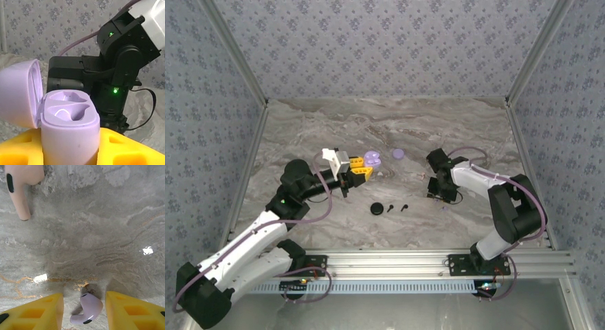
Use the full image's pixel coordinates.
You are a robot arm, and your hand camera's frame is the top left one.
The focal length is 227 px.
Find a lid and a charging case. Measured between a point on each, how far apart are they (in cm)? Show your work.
Lid: at (14, 93), depth ≈ 7.3 cm
Charging case: at (68, 116), depth ≈ 7.7 cm
Offset in the image plane ≈ 1.9 cm
Depth offset = 7.7 - 7.3 = 0.4 cm
Distance = √(offset in the image plane² + depth offset²) = √(1.9² + 0.4²) = 1.9 cm
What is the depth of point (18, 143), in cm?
7.5
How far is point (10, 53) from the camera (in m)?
0.877
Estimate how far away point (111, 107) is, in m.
0.337
